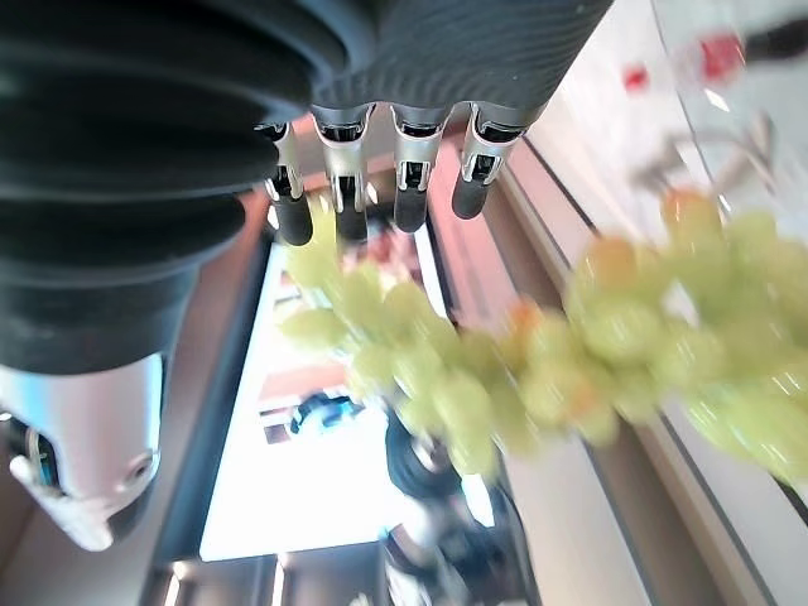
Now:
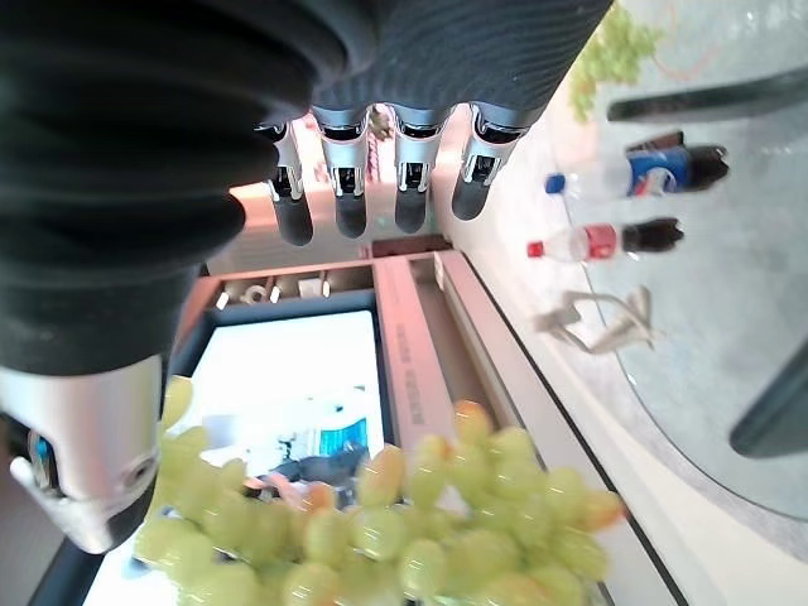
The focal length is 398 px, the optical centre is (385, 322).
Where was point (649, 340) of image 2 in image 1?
[769, 182]
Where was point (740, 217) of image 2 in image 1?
out of view
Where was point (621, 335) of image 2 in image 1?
[735, 180]
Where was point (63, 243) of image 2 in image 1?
on the gripper
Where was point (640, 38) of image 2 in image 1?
out of view
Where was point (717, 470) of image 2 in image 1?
out of view
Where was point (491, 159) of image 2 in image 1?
on the gripper
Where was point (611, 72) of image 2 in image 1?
out of view
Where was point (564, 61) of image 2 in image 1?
on the gripper
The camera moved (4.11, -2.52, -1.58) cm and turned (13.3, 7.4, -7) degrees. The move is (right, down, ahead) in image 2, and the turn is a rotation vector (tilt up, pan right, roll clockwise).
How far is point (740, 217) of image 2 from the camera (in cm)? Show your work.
In image 1: out of view, so can't triangulate
Depth ≈ 51.7 cm
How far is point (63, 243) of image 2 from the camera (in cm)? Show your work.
In image 1: it moves with the camera, so can't triangulate
Depth ≈ 4.0 cm
